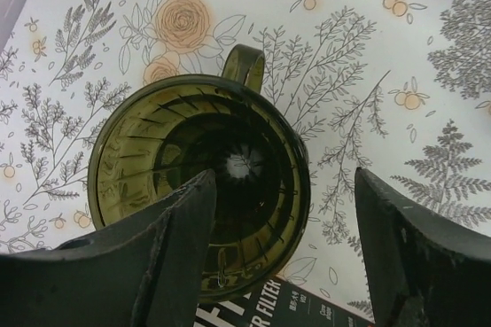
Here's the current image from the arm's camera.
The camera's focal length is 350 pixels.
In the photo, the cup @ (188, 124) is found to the left of the gripper.
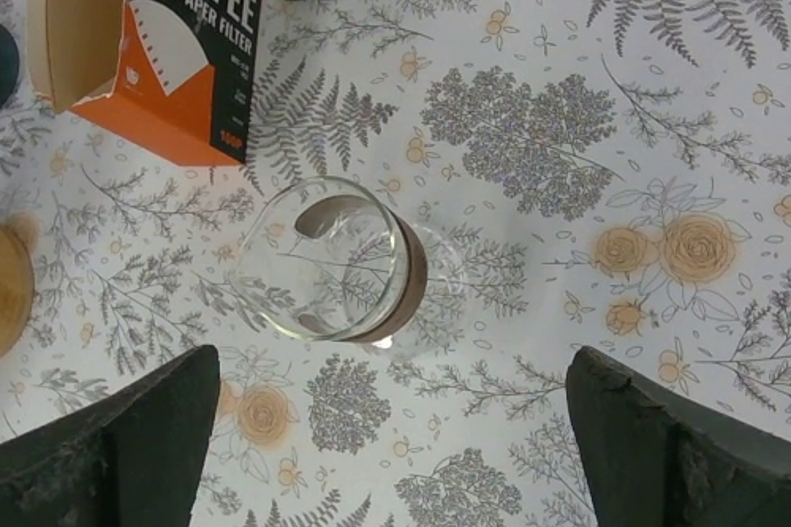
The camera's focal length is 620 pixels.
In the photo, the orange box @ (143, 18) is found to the left of the gripper.
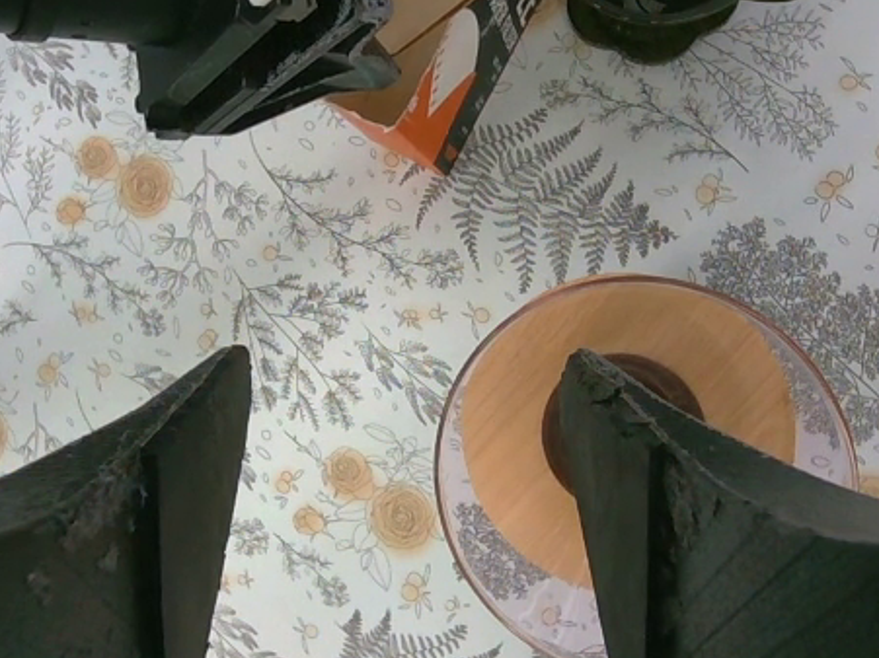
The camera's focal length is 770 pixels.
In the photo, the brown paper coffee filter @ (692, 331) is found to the right of the gripper.
